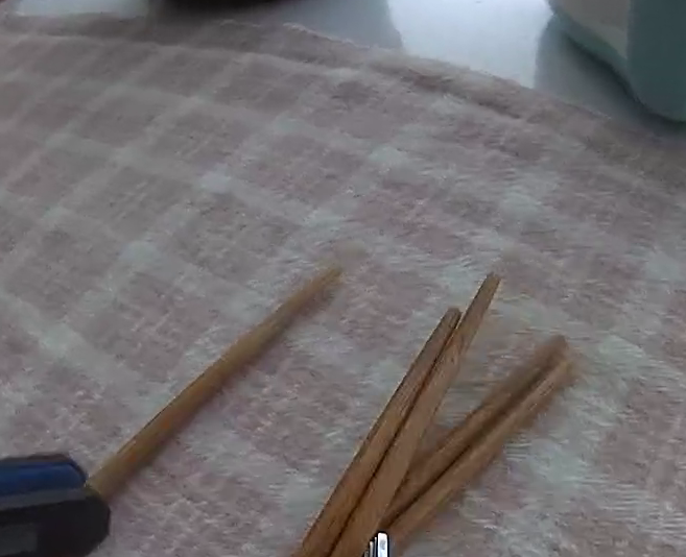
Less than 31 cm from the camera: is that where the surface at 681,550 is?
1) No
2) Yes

2

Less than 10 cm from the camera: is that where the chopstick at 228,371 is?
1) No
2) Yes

1

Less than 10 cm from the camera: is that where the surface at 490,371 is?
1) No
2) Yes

1

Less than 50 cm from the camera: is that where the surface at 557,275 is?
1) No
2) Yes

2

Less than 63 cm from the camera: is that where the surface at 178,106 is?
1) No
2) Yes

2

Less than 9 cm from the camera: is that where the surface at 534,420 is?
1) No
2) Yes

1

